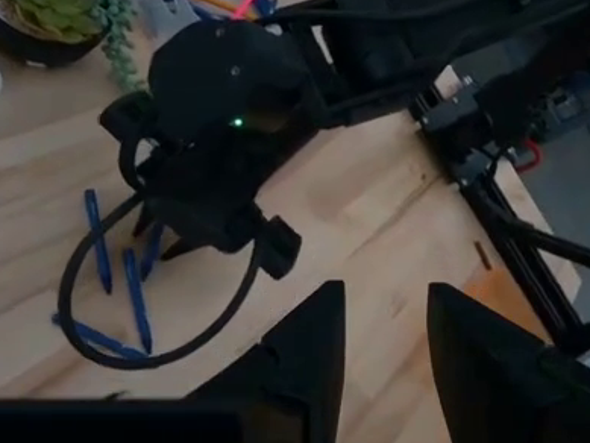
The surface at 417,222 — depth (cm)? Answer in JSON.
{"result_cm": 65.6}
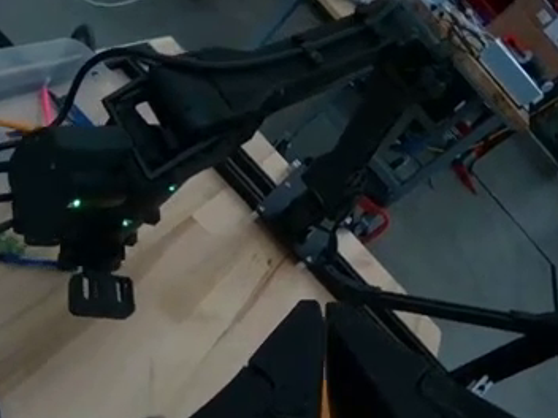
The surface at 433,241 — depth (cm)? Answer in JSON.
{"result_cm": 341.4}
